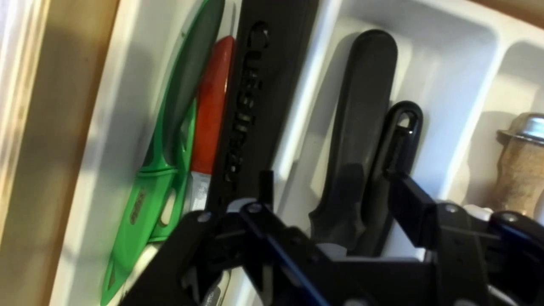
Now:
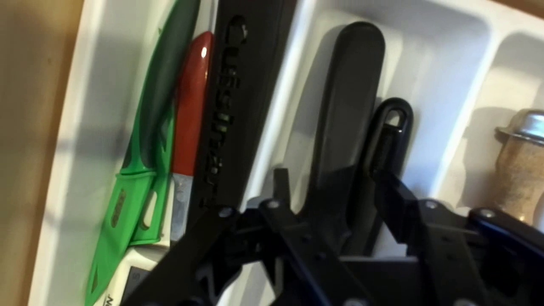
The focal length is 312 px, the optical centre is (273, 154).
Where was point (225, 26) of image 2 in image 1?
[248, 31]
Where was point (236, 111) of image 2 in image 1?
[257, 111]
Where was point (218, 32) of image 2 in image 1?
[240, 37]
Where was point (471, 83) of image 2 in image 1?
[479, 87]
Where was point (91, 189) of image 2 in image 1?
[114, 186]
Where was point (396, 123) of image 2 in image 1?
[406, 125]
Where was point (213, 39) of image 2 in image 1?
[235, 43]
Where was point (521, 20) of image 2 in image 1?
[525, 30]
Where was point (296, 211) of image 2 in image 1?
[310, 209]
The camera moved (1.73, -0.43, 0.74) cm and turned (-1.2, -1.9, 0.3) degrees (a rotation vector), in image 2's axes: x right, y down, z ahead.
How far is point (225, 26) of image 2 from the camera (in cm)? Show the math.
Match in image 1: (248, 31)
Lens distortion: small
Without the rotation = (248, 31) rotated by (1.2, 1.9, -0.3) degrees = (258, 24)
Parallax in x = 258 − 225 = 33 px
Pixels from centre = 258 − 273 = -15 px
Depth = (focal length × move right − pixels from centre × move ahead) ÷ parallax = (312 × 1.73 − (-15) × 0.74) ÷ 33 = (539.76 − (-11.1)) ÷ 33 = 550.86 ÷ 33 = 16.7 cm
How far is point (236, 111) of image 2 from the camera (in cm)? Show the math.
Match in image 1: (257, 111)
Lens distortion: small
Without the rotation = (257, 111) rotated by (1.2, 1.9, -0.3) degrees = (267, 104)
Parallax in x = 267 − 236 = 31 px
Pixels from centre = 267 − 273 = -6 px
Depth = (focal length × move right − pixels from centre × move ahead) ÷ parallax = (312 × 1.73 − (-6) × 0.74) ÷ 31 = (539.76 − (-4.44)) ÷ 31 = 544.2 ÷ 31 = 17.6 cm
